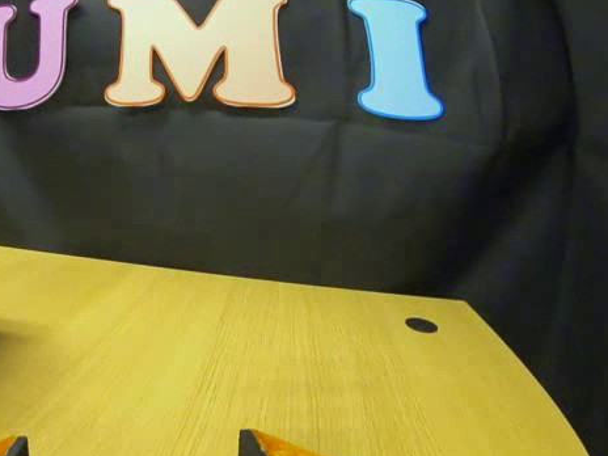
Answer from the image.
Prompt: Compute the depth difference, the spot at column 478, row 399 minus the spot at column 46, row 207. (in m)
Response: -0.310 m

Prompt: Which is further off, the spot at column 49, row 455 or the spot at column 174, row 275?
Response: the spot at column 174, row 275

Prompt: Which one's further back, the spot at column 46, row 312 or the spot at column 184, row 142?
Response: the spot at column 184, row 142

